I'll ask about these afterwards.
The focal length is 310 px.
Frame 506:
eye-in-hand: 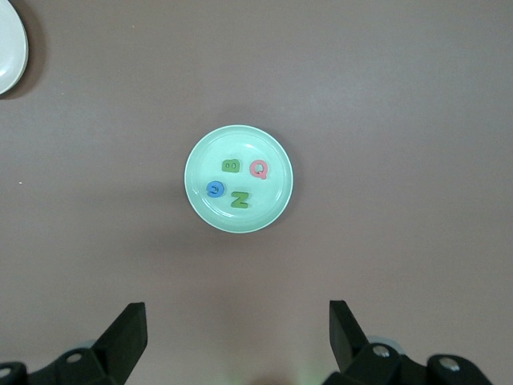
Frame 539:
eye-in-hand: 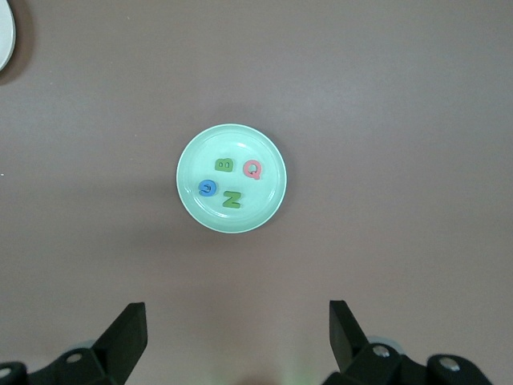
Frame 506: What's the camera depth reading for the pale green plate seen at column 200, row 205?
About 22.9 inches.
